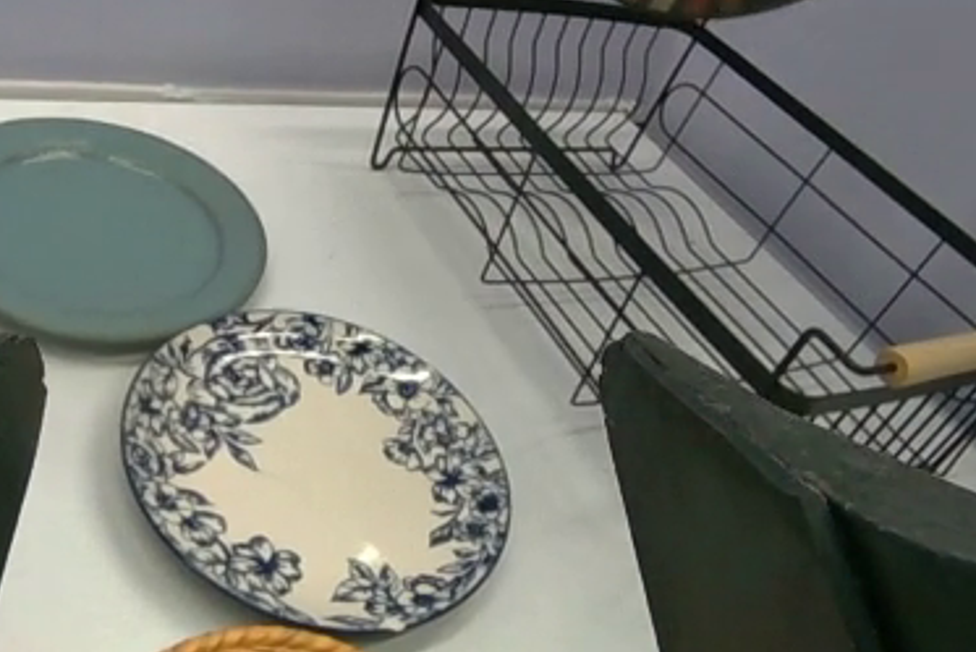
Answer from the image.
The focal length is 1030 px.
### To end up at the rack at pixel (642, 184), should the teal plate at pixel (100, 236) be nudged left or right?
Right

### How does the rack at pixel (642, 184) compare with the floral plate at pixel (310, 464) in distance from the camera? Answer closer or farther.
Farther

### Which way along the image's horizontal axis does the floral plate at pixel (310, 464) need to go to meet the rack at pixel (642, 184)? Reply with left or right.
Right

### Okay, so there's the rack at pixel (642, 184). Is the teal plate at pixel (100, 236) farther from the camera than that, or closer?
Closer

